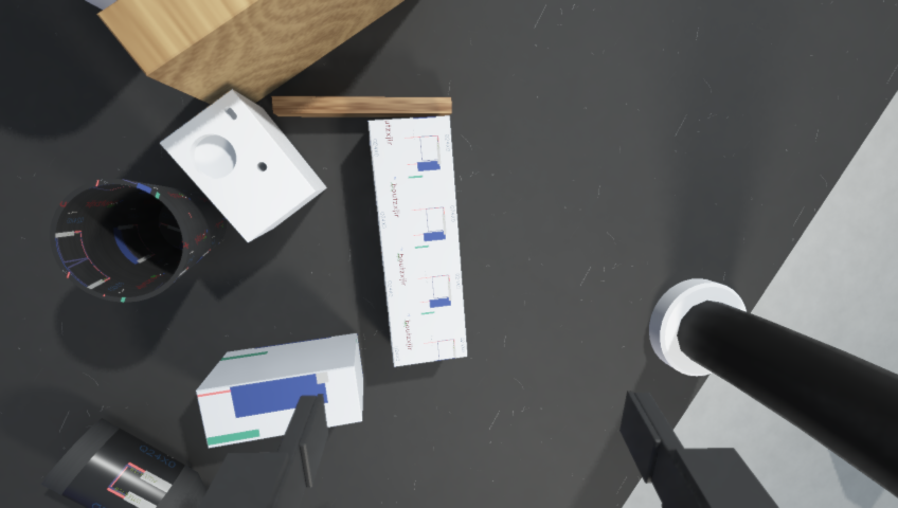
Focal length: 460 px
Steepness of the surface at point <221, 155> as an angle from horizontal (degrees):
0°
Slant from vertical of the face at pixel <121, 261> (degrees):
6°
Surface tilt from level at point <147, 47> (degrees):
0°
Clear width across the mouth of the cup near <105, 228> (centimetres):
6.2 cm
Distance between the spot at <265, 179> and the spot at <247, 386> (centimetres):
14.0 cm
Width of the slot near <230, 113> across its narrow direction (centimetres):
0.4 cm
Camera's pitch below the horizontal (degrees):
76°
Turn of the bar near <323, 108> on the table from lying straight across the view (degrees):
1°
